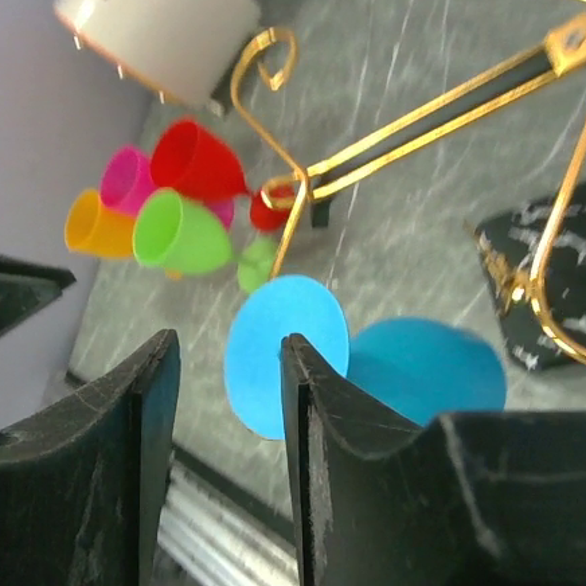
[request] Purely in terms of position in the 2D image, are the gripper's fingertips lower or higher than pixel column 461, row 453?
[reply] The gripper's fingertips are higher in the 2D image.
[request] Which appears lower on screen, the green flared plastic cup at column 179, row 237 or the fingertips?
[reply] The fingertips are lower in the image.
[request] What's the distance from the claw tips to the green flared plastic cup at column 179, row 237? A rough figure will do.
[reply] Around 40 centimeters to the green flared plastic cup at column 179, row 237.
